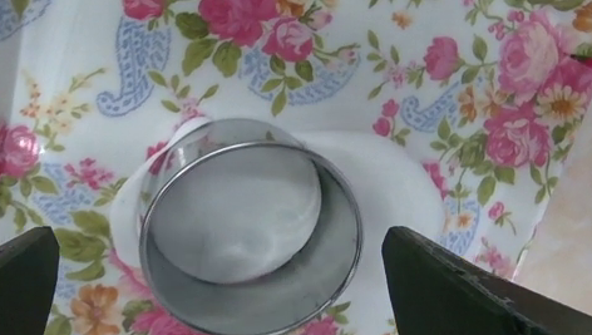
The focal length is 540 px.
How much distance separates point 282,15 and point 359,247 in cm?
8.6

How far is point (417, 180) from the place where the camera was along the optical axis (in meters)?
0.222

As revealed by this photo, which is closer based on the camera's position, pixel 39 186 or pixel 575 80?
pixel 39 186

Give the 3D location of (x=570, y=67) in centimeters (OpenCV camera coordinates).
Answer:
(10.4, -3.9, 22.0)

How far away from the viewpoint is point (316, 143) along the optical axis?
20.3 cm

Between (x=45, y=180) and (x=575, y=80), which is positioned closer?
(x=45, y=180)

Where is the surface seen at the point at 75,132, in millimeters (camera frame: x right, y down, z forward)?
(-75, -12, 177)

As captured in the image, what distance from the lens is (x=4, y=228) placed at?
7.12 inches

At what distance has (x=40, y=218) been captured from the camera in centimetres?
18.3

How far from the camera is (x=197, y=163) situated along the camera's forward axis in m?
0.179

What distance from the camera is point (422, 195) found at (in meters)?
0.225

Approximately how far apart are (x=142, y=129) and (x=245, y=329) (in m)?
0.081

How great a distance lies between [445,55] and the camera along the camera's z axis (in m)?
0.209

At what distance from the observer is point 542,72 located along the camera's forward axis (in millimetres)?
224

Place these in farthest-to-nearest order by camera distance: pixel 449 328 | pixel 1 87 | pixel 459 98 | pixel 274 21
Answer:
pixel 459 98 > pixel 274 21 > pixel 1 87 > pixel 449 328

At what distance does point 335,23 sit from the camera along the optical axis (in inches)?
7.58

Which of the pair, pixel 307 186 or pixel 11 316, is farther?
pixel 307 186

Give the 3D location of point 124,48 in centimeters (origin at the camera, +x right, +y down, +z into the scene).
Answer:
(-5.7, -3.9, 17.4)

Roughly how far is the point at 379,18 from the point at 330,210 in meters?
0.071

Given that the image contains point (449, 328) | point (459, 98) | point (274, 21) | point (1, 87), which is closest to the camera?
point (449, 328)

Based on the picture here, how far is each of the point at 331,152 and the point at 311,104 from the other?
20 mm

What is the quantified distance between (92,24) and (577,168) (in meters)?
0.207
